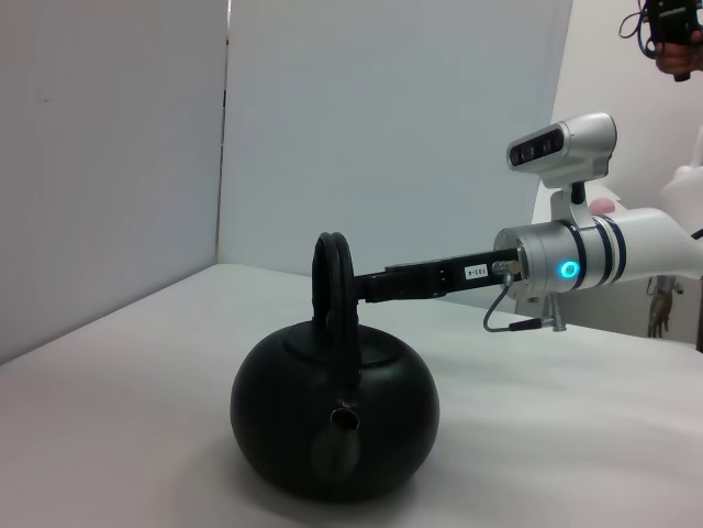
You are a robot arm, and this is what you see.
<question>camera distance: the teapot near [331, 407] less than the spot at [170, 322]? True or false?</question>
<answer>True.</answer>
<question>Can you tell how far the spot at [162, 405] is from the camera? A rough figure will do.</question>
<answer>50 cm.</answer>
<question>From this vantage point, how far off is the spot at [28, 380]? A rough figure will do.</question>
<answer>52 cm.</answer>
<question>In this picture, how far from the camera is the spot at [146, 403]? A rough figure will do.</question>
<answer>50 cm.</answer>
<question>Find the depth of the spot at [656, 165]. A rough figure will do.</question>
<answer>225 cm.</answer>
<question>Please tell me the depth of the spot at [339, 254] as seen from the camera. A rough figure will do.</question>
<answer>39 cm.</answer>
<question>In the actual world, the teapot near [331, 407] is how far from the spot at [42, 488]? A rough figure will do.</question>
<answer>18 cm.</answer>
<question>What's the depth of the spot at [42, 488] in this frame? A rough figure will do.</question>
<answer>39 cm.</answer>
